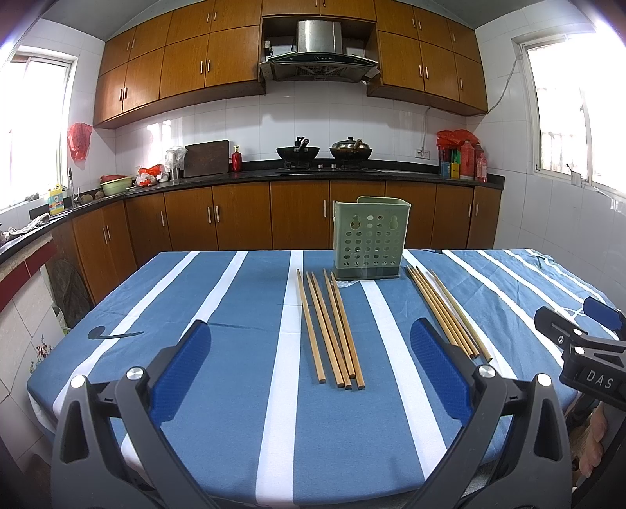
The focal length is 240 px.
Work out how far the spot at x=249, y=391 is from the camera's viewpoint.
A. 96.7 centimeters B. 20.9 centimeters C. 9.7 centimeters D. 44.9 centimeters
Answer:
B
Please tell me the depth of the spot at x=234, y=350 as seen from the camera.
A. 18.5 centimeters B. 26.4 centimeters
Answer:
B
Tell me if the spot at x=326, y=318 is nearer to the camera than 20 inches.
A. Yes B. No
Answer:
A
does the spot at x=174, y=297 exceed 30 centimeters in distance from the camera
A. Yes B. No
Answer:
A
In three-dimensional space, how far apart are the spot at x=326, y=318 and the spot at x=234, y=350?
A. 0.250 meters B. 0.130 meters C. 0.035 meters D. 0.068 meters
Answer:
B
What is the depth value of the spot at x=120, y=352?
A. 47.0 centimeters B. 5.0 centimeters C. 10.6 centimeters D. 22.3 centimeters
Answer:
D
